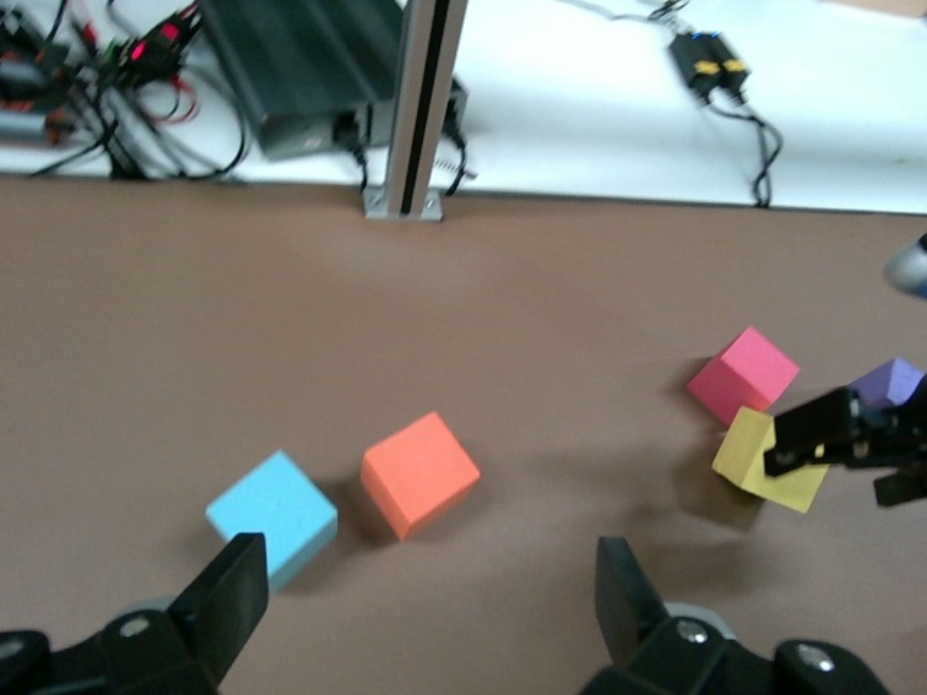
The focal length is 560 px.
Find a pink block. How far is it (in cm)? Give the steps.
Pixel: (748, 375)
Opposite edges: (713, 411), (774, 346)
Span in pixels = √((774 - 713)² + (411 - 346)²) = 89 px
Actual span ≈ 8.3 cm
Distance from the camera = focal length · actual span / span in pixels = 560 · 8.3 / 89 = 52.2 cm
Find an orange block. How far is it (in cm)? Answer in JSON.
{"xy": [416, 474], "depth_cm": 39.5}
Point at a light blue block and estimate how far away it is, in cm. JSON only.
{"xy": [275, 500], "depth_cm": 36.5}
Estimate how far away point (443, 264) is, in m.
0.575
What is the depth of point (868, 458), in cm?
36.9
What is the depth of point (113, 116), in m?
0.578
